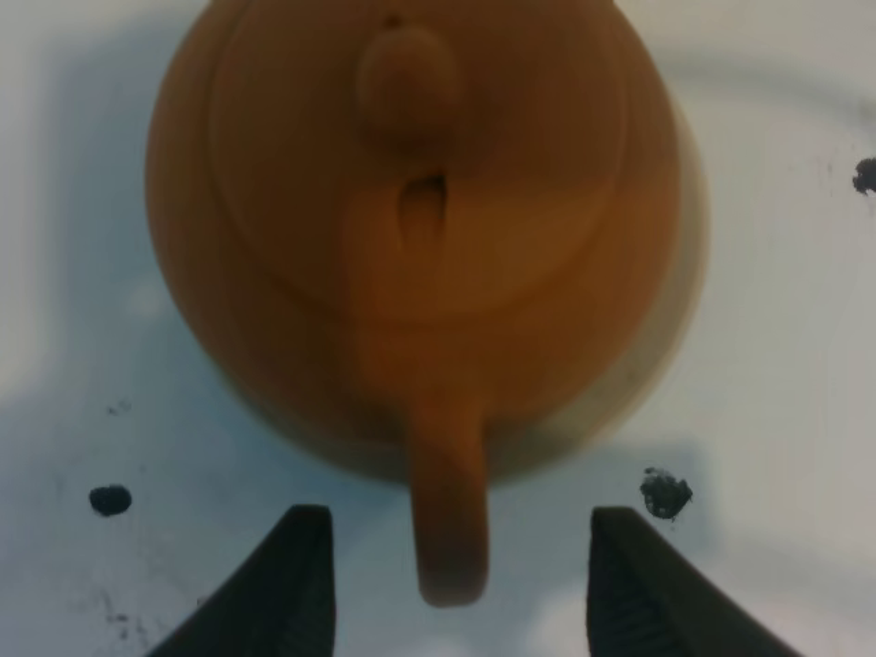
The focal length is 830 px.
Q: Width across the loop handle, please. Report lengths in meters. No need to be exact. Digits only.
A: 0.01
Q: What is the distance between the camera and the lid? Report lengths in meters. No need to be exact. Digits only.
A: 0.11
